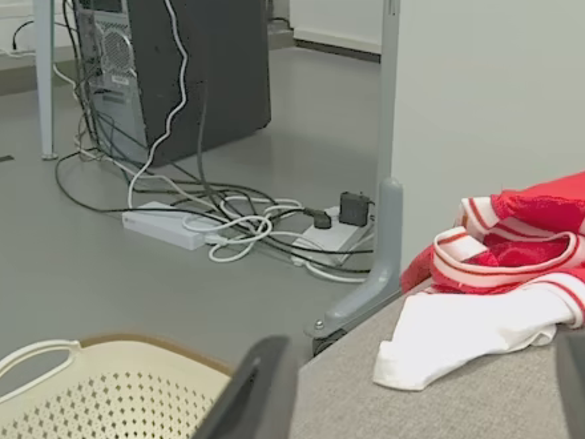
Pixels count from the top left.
[request] distance from camera to the computer tower near (169,60)? Report lengths in millimetres. Answer in a sentence.
[reply] Seen from the camera, the computer tower near (169,60) lies at a depth of 1754 mm.
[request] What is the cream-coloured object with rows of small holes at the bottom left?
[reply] A plastic basket
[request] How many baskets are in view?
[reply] One basket
[request] If you measured from the camera, how much farther would pixel (184,354) be than pixel (513,407)? Report lengths in millimetres. Answer in a sentence.
[reply] Taking pixel (513,407) as the reference, pixel (184,354) is farther away by 462 mm.
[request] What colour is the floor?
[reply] The floor is grey.
